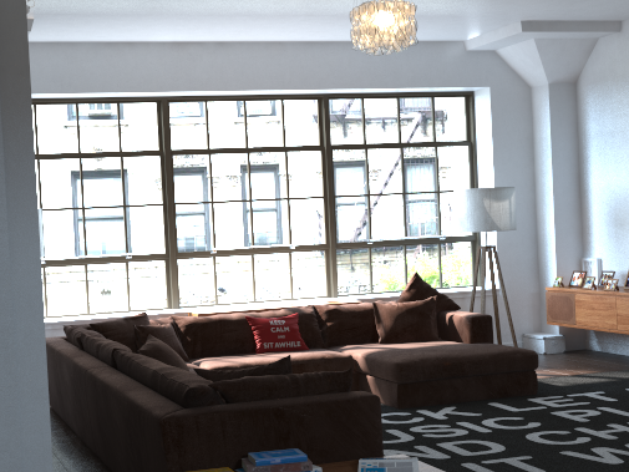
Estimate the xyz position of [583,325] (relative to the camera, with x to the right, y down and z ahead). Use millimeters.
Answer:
(2389, 803, 10048)

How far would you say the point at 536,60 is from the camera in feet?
34.3

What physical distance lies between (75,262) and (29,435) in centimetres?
531

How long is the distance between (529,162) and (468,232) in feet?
4.15

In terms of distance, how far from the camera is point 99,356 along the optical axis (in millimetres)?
7067

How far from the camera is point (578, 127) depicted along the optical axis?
10768 mm

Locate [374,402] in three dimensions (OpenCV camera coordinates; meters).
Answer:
(0.27, 0.77, 5.08)

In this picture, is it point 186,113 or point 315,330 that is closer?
point 315,330

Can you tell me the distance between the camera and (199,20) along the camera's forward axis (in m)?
8.73

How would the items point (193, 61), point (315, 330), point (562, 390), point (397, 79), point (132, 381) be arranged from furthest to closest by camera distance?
1. point (397, 79)
2. point (193, 61)
3. point (315, 330)
4. point (562, 390)
5. point (132, 381)

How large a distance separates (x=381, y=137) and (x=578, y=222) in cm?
204

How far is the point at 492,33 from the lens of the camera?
1017 centimetres

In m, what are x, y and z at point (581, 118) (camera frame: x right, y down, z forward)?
(2.51, -1.11, 10.72)

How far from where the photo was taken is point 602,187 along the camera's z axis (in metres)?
10.5

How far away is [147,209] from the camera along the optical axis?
991cm

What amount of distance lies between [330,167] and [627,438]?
4.67m

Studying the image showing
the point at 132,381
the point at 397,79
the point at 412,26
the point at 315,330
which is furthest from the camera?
the point at 397,79

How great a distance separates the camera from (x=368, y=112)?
35.2ft

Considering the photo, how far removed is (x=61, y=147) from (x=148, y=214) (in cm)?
98

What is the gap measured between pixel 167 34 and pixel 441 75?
278cm

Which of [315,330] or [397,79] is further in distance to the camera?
[397,79]

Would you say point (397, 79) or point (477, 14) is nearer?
point (477, 14)

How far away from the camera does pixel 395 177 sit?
425 inches
